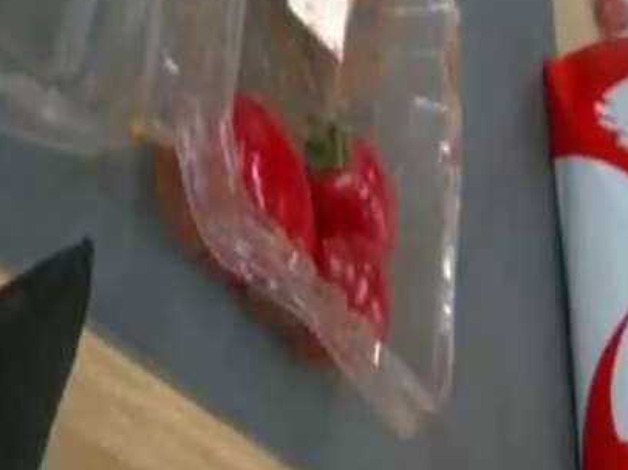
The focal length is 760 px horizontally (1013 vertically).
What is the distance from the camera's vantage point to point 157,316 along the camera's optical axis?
155 millimetres

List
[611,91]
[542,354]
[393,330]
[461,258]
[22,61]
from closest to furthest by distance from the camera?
[22,61]
[393,330]
[461,258]
[542,354]
[611,91]

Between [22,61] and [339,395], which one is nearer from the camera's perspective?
[22,61]

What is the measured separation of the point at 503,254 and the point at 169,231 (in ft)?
0.74

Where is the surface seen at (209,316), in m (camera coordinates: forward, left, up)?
(0.168, 0.023, -0.014)

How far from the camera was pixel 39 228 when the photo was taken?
0.441ft

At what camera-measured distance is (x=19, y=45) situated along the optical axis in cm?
13.7

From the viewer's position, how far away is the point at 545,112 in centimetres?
47.7

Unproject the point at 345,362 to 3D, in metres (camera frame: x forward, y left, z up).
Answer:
(0.170, -0.007, -0.022)

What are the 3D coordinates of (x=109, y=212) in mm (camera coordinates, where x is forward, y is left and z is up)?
(149, 41, 3)

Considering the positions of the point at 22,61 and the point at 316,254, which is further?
the point at 316,254

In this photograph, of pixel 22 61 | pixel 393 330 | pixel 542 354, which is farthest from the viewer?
pixel 542 354

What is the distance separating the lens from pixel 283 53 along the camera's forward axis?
204 mm

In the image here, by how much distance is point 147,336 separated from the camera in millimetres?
152

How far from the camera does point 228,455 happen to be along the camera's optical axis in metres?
0.17

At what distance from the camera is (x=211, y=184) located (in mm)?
136

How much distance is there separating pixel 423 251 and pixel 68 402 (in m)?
0.10

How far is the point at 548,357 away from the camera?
38.5 cm

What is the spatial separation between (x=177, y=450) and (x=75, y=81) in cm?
5.9

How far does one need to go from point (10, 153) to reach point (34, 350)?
0.04 meters

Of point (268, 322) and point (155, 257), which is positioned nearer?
point (155, 257)

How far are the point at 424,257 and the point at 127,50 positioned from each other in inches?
3.58

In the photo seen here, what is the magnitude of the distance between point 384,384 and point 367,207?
0.03 m
